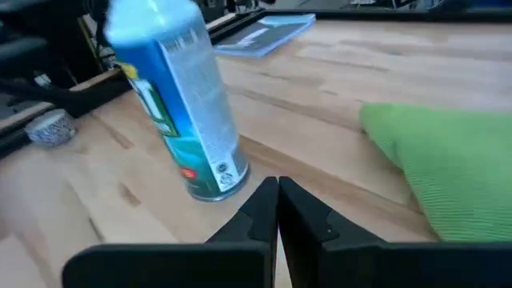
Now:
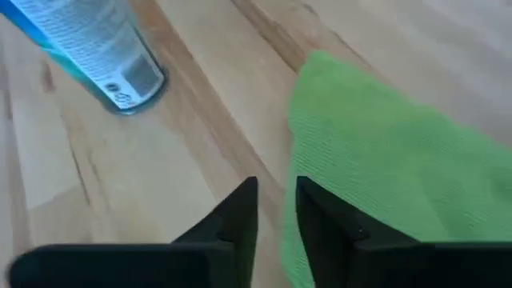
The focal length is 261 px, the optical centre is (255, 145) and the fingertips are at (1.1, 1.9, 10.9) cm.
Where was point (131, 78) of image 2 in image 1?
[235, 160]
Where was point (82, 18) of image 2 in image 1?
[216, 106]
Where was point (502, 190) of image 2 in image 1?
out of view
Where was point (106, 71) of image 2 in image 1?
[222, 152]
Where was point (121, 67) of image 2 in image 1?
[231, 149]
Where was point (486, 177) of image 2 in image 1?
out of view
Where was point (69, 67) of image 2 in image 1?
[192, 154]
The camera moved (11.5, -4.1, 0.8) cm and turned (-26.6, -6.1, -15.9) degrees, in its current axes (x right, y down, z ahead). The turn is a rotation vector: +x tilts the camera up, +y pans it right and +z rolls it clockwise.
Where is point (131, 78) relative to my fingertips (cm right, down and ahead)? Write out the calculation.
Match in image 1: (235, 160)
Lens distortion: small
Corrected for the turn = (235, 160) rotated by (26.6, 6.1, 15.9) degrees = (277, 31)
Shift in x = 277 - 131 = 146 px
Pixels from centre = 277 - 255 = 22 px
Depth = (focal length * move right - pixels from centre * move ahead) / shift = (261 * 11.5 - 22 * 0.8) / 146 = (3001.5 - 17.6) / 146 = 2983.9 / 146 = 20.4 cm
Right of the camera = (x - centre x) * depth / focal length = (131 - 255) * 20.4 / 261 = -9.7 cm
Down from the camera = (y - centre y) * depth / focal length = (78 - 145) * 20.4 / 261 = -5.2 cm
From the fingertips = (right, down, depth) - fingertips = (-9.7, -5.2, 20.4) - (1.1, 1.9, 10.9) = (-10.8, -7.1, 9.5) cm
If I closed now, would that point be between the fingertips? no
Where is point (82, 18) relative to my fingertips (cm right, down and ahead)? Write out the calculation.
Match in image 1: (216, 106)
Lens distortion: small
Corrected for the turn = (216, 106) rotated by (26.6, 6.1, 15.9) degrees = (273, -44)
Shift in x = 273 - 82 = 191 px
Pixels from centre = 273 - 255 = 18 px
Depth = (focal length * move right - pixels from centre * move ahead) / shift = (261 * 11.5 - 18 * 0.8) / 191 = (3001.5 - 14.4) / 191 = 2987.1 / 191 = 15.6 cm
Right of the camera ≈ -10.4 cm
Down from the camera ≈ -7.8 cm
From the fingertips = (right, down, depth) - fingertips = (-10.4, -7.8, 15.6) - (1.1, 1.9, 10.9) = (-11.5, -9.7, 4.7) cm
If I closed now, would that point be between the fingertips? no
